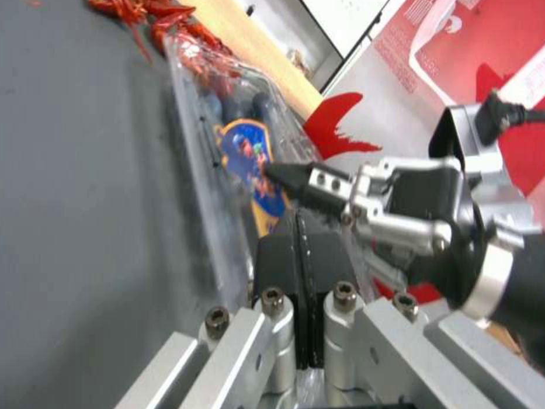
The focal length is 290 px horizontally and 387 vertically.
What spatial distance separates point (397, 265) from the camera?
190 millimetres

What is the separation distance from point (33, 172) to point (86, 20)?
117mm

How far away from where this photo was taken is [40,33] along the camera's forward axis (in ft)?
0.524

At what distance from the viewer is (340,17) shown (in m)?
2.641

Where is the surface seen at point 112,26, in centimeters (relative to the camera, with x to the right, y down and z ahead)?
(-12.2, -10.2, 21.4)

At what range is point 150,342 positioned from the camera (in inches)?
4.83

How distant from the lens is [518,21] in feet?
0.867

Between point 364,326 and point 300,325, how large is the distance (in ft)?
0.078

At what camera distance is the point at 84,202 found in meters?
0.131

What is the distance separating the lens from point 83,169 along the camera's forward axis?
0.139 meters

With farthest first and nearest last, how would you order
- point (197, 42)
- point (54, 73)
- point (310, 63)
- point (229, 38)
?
point (310, 63) → point (229, 38) → point (197, 42) → point (54, 73)

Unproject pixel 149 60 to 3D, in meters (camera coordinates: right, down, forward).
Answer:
(-0.100, -0.088, 0.230)

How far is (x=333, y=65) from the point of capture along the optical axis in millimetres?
3134

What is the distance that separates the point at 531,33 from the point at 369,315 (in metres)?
0.311

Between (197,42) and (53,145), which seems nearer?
(53,145)

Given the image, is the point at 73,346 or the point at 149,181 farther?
the point at 149,181

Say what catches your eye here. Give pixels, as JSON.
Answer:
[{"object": "takeout container", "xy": [236, 139]}]

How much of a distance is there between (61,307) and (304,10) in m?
3.056
